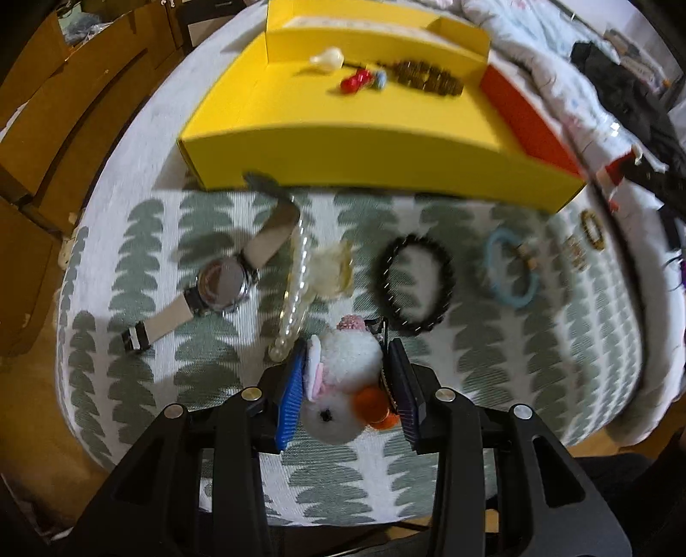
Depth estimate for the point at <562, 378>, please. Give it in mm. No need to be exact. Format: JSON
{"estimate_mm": 165}
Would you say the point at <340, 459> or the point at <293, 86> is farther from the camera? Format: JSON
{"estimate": "point at <293, 86>"}
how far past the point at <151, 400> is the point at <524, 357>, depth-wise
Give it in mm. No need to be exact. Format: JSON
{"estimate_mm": 42}
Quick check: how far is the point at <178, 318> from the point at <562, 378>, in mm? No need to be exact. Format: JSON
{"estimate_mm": 312}
